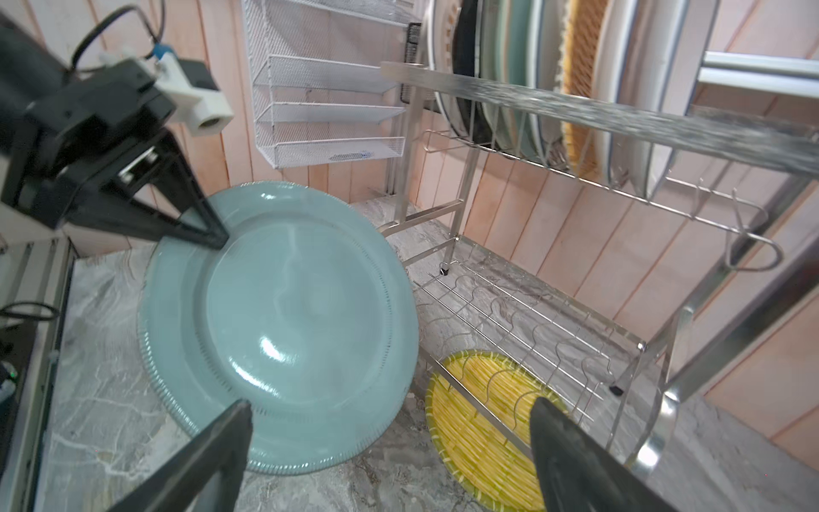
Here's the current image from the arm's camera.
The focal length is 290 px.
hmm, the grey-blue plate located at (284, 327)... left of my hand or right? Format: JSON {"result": "left"}
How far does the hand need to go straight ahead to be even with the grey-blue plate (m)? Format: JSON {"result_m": 0.109}
